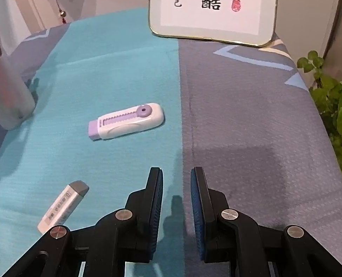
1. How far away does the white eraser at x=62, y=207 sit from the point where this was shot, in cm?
Approximately 17 cm.
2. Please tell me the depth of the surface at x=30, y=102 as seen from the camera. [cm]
Approximately 26 cm.
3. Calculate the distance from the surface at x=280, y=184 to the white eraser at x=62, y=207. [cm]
Approximately 19 cm.
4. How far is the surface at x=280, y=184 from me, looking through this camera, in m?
Approximately 0.17 m.
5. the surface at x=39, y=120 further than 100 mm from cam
Yes.
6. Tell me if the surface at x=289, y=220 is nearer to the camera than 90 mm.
No.
